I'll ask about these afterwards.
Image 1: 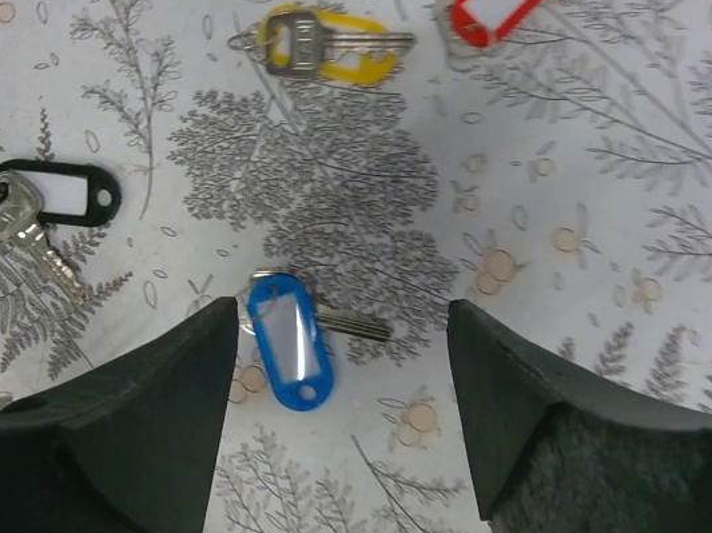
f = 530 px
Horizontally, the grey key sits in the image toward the left.
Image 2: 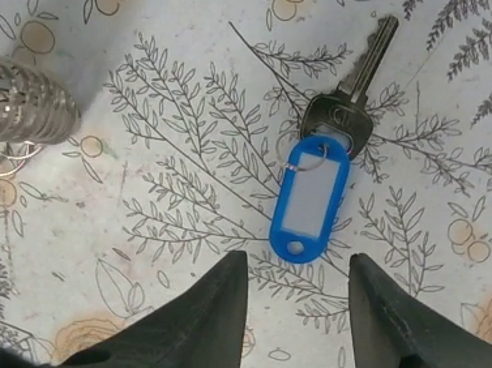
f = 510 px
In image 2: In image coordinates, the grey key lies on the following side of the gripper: right.
